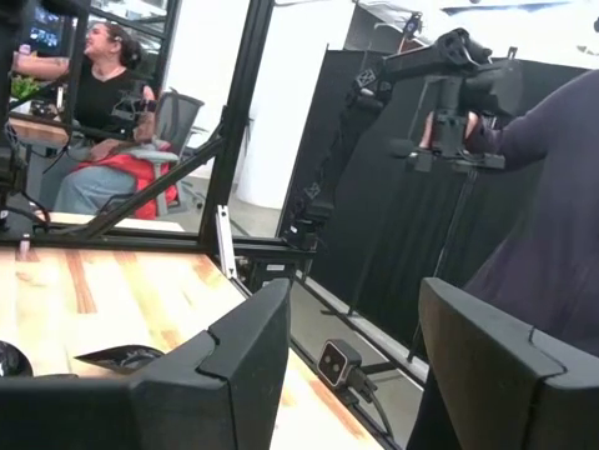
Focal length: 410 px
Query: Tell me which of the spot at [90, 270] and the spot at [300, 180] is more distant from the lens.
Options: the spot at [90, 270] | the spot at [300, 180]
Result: the spot at [300, 180]
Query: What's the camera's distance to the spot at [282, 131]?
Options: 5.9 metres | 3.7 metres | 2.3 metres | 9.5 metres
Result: 3.7 metres
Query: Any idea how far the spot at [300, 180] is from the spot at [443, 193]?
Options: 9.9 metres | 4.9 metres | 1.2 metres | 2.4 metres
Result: 1.2 metres
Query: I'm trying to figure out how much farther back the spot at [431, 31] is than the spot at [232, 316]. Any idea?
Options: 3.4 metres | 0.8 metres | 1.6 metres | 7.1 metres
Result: 3.4 metres
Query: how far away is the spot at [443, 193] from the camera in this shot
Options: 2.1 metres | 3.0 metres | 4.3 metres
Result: 2.1 metres
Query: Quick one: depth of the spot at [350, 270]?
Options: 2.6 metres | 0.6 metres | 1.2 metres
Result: 2.6 metres
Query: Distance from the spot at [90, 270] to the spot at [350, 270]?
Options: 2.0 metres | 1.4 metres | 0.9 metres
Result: 2.0 metres
